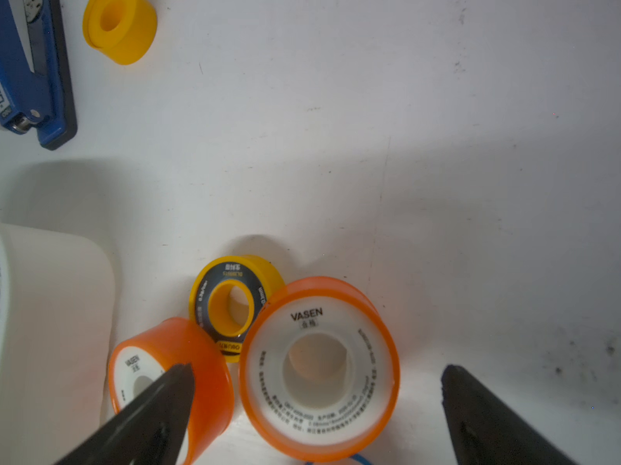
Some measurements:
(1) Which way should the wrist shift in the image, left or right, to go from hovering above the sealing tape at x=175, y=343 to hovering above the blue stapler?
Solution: Left
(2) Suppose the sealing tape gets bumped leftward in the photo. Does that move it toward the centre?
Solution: No
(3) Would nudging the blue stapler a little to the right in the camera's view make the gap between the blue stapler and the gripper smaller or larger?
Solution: Smaller
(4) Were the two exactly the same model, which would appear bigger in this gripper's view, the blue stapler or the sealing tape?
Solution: The sealing tape
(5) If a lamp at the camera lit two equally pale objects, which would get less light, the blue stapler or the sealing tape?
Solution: The blue stapler
